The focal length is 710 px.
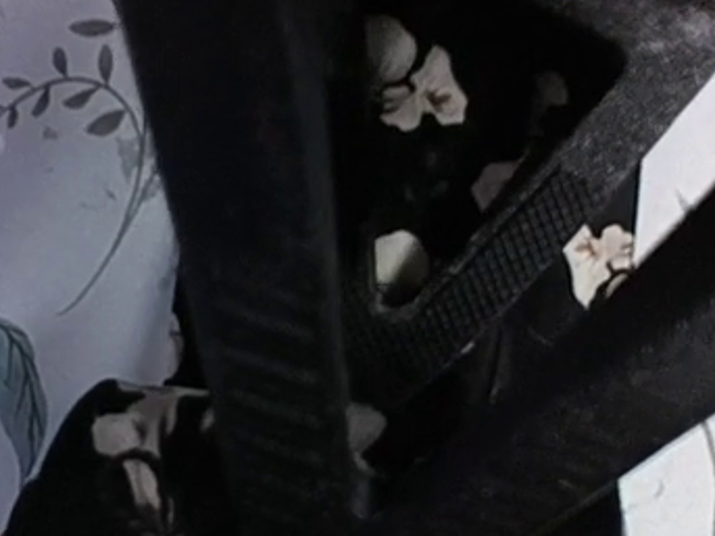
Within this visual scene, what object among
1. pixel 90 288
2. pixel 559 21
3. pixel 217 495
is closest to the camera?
pixel 217 495

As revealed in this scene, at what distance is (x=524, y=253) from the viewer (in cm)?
9.3

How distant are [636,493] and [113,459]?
0.09 meters

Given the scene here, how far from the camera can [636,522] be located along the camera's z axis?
110mm

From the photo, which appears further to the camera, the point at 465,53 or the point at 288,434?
the point at 465,53

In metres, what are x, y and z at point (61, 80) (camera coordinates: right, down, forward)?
(-0.051, -0.034, 0.115)

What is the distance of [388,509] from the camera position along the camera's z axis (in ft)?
0.17

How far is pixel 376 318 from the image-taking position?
0.323 ft

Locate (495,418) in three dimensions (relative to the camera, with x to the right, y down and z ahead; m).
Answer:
(0.010, 0.010, 0.049)

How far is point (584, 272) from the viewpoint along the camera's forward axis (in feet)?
0.36

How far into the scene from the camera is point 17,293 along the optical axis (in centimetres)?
10.8

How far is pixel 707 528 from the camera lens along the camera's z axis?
111 mm

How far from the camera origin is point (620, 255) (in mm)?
116

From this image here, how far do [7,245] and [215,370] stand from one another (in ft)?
0.26

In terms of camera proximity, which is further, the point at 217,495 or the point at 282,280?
the point at 217,495

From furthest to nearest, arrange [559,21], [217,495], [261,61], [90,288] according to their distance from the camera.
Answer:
[90,288], [559,21], [217,495], [261,61]

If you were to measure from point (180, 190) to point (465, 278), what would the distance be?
0.06 meters

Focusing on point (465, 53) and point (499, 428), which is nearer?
point (499, 428)

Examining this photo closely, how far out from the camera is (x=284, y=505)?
2.13 inches

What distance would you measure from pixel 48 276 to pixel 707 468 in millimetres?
118

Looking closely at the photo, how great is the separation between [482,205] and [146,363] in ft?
0.19

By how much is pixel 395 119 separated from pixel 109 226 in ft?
0.16

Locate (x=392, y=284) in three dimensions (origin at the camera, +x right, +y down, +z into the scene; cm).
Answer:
(0.5, 0.2, 10.1)
